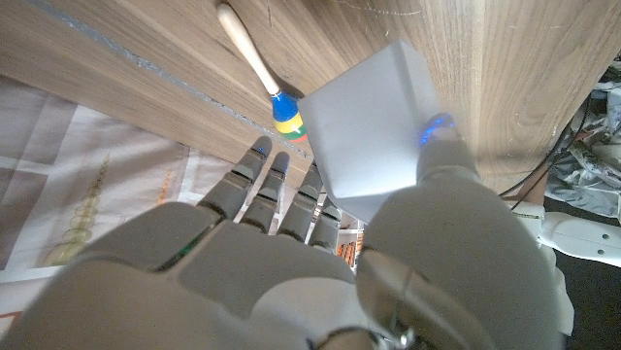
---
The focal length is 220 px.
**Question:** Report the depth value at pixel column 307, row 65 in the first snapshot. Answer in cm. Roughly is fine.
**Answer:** 26 cm

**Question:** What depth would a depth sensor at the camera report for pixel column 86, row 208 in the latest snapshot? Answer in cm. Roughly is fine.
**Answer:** 41 cm

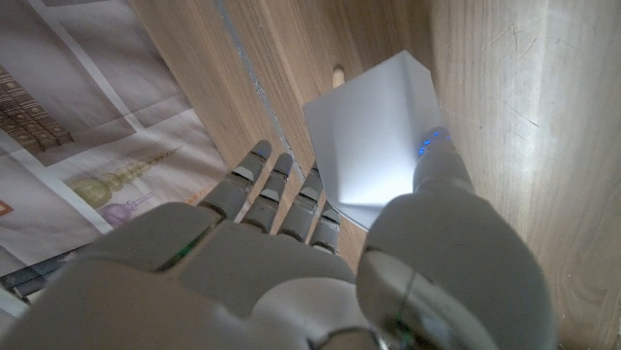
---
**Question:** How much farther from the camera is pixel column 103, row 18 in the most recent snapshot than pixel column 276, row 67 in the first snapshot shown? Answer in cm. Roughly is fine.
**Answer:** 16 cm

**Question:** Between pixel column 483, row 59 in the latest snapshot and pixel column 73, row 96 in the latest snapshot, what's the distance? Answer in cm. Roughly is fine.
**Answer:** 63 cm

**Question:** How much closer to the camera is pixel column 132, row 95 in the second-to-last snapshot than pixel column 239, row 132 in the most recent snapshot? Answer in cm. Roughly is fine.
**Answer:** 13 cm

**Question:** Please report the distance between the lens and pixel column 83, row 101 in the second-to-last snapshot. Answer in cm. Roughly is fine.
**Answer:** 40 cm

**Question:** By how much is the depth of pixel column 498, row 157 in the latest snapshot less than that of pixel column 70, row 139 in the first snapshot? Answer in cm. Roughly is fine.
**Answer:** 15 cm

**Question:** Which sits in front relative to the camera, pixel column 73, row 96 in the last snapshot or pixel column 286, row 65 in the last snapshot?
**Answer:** pixel column 286, row 65 in the last snapshot

